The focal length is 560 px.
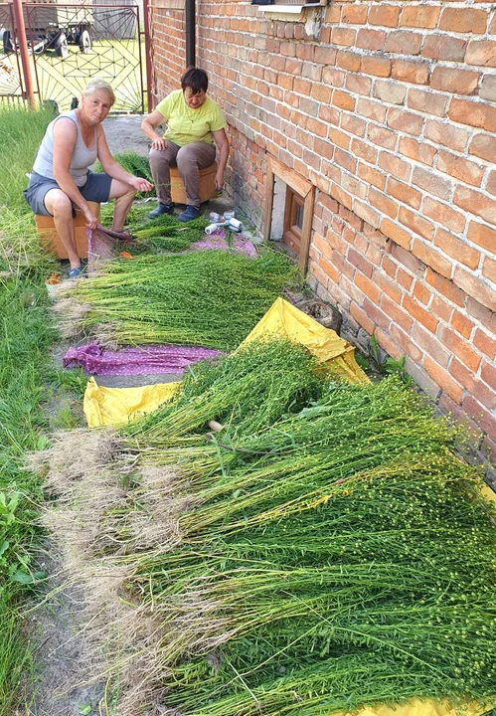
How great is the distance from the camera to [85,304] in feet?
13.6

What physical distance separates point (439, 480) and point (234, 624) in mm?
890

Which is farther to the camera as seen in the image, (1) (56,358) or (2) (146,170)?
(2) (146,170)

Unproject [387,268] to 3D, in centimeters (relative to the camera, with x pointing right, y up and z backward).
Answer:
(79, 51, -318)

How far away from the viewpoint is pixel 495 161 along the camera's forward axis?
2162 mm

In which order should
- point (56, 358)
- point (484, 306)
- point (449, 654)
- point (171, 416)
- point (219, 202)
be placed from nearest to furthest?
point (449, 654) → point (484, 306) → point (171, 416) → point (56, 358) → point (219, 202)

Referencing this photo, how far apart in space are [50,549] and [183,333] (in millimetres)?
1759

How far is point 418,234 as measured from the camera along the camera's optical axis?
274 cm

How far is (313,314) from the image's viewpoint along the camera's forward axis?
3762mm

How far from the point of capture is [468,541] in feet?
6.41

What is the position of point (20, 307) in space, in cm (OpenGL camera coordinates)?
(-172, 38, -422)

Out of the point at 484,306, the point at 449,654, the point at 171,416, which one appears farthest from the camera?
the point at 171,416

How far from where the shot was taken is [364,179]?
3.24 metres

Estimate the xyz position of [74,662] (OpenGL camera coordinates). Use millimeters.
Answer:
(-635, -1111, -2043)

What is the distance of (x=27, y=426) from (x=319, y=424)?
5.43 feet

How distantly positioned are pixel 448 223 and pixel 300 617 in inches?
68.7

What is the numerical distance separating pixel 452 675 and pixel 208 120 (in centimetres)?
568

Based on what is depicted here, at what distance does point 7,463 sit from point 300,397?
4.88ft

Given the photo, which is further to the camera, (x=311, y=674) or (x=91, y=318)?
(x=91, y=318)

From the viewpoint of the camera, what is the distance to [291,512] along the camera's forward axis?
206cm

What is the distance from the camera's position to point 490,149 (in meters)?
2.18

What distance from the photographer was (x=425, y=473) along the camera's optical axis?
2.16 metres
